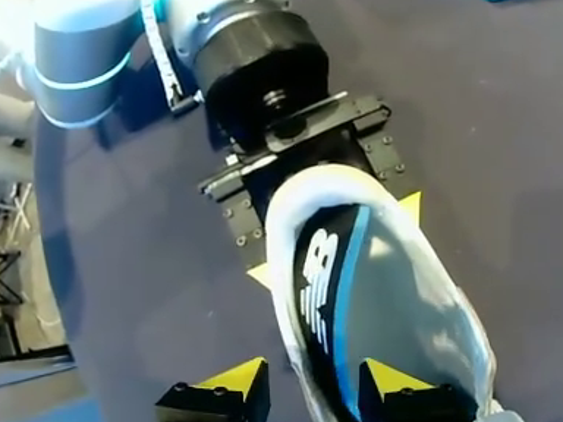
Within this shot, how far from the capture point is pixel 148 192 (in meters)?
0.291

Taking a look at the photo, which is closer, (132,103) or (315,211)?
(315,211)

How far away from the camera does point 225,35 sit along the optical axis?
0.129 metres

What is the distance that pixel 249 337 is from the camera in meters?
0.236

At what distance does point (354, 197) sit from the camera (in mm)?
129

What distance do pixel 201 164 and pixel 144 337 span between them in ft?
0.576

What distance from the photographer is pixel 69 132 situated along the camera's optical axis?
362 millimetres

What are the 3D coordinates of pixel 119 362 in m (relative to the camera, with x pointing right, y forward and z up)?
(-0.179, 0.269, -0.154)

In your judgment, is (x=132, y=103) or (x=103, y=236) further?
(x=132, y=103)

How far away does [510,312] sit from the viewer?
0.182 metres

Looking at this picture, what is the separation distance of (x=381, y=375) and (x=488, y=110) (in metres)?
0.244

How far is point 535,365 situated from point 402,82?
27.2cm

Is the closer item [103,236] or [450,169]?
[450,169]

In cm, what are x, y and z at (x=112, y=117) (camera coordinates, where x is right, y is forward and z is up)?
(-21.3, 33.4, 12.1)

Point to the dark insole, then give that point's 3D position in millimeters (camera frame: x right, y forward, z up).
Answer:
(323,283), at (18, 128, -31)

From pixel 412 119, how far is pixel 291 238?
16.5 centimetres

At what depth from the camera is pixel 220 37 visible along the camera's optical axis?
13.0cm

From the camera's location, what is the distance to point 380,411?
0.246 feet
